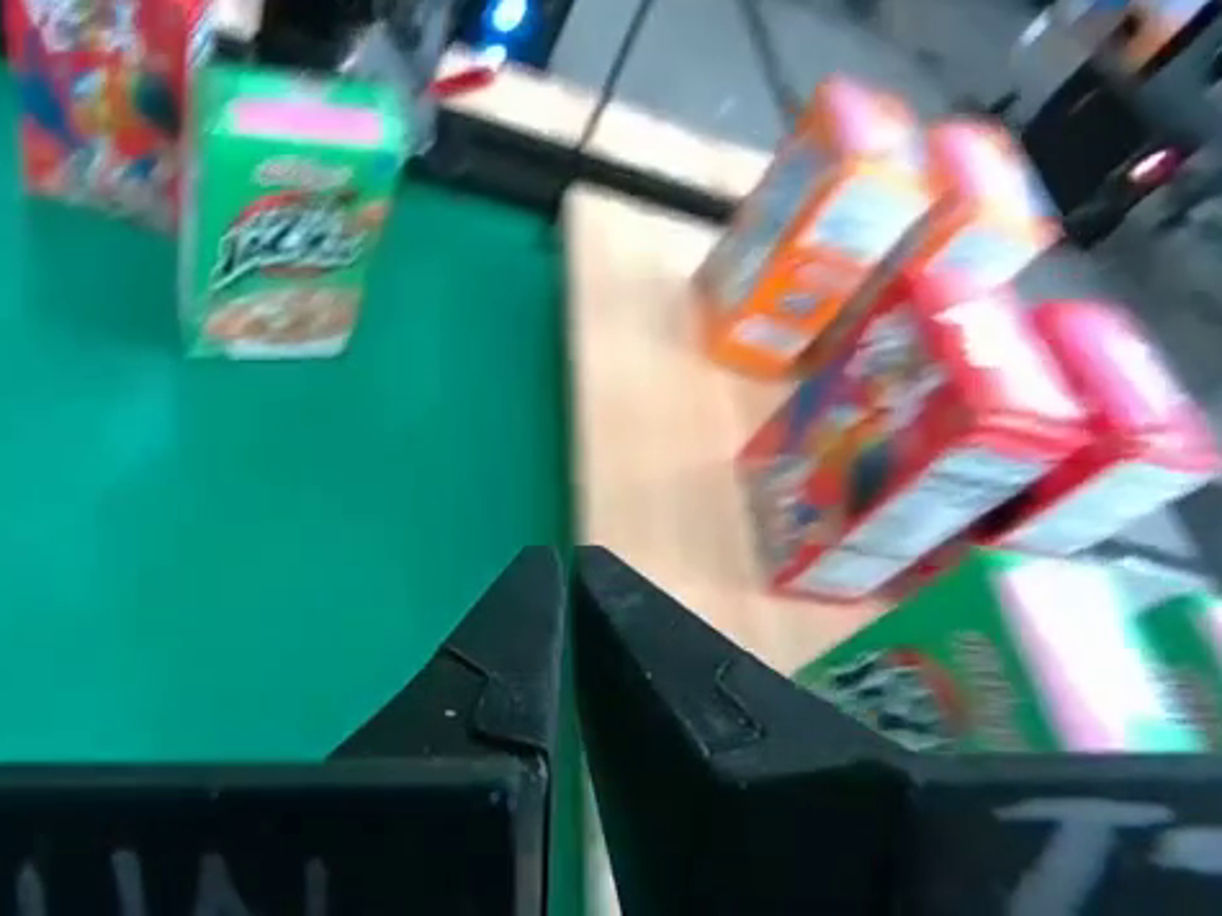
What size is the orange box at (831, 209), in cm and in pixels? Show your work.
True size ≈ 13.8 cm
Edges: (731, 364), (901, 103)
Apparent size = √((901 - 731)² + (364 - 103)²) = 311 px
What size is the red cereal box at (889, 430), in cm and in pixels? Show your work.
True size ≈ 12.4 cm
Edges: (757, 522), (1032, 332)
Apparent size = √((1032 - 757)² + (522 - 332)²) = 334 px
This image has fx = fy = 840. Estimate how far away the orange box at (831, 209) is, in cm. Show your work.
Depth = focal length · true size / apparent size = 840 · 13.8 / 311 = 37.3 cm
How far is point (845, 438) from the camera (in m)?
0.315
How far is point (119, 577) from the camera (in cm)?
30.3
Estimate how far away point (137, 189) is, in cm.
39.5
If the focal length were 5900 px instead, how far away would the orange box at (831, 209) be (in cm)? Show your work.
Depth = focal length · true size / apparent size = 5900 · 13.8 / 311 = 261.8 cm
